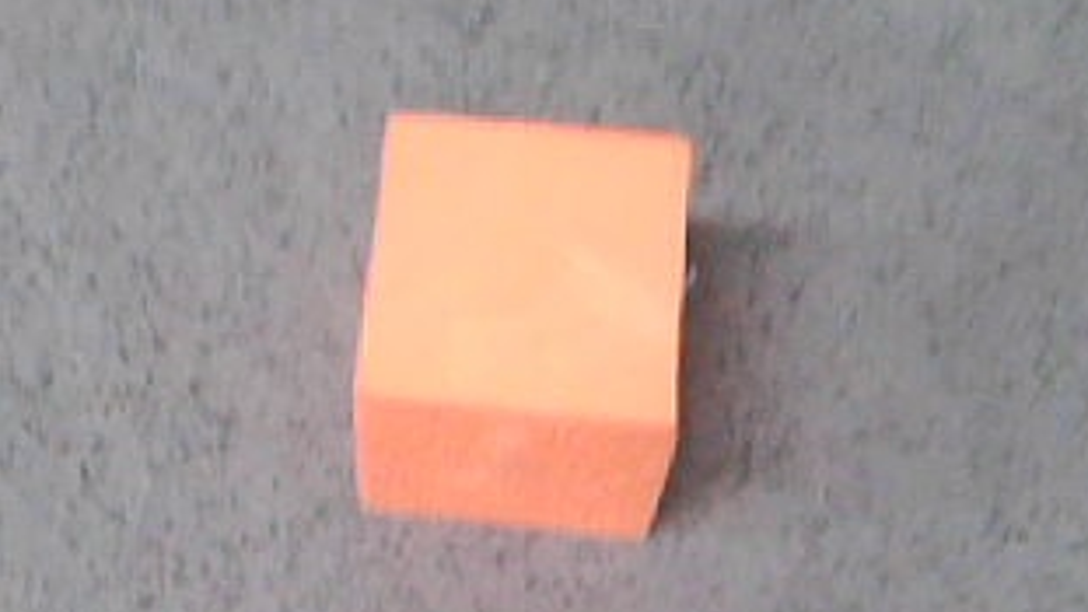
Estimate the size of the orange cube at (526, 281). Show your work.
Physical size ≈ 8.0 cm
Endpoints: (507, 521), (540, 123)
Size in pixels = √((540 − 507)² + (521 − 123)²) = 399 px
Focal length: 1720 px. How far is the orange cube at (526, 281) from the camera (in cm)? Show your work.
Distance = focal length × physical size ÷ size in pixels = 1720 × 8.0 ÷ 399 = 34.5 cm
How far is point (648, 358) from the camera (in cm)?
30.9
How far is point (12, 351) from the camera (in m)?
0.375
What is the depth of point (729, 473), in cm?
36.4
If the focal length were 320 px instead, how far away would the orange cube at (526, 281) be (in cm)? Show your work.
Distance = focal length × physical size ÷ size in pixels = 320 × 8.0 ÷ 399 = 6.4 cm
